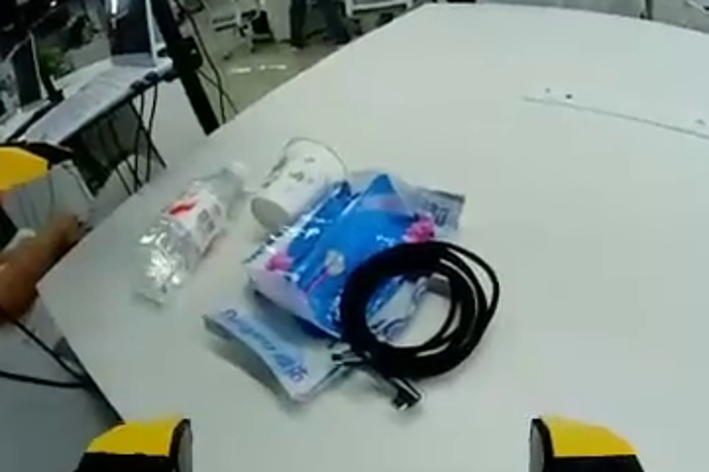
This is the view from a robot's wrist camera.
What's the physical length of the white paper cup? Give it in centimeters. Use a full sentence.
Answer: The longest measurement of the white paper cup is around 9.3cm.
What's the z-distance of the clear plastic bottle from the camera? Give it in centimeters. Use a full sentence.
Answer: The clear plastic bottle sits 37.9cm from the camera.
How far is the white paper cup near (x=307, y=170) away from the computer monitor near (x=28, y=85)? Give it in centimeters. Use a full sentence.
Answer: The white paper cup near (x=307, y=170) and the computer monitor near (x=28, y=85) sit about 140.7cm from each other.
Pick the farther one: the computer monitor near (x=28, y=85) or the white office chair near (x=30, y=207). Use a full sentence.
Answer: Of the computer monitor near (x=28, y=85) and the white office chair near (x=30, y=207), the one with the larger depth is the white office chair.
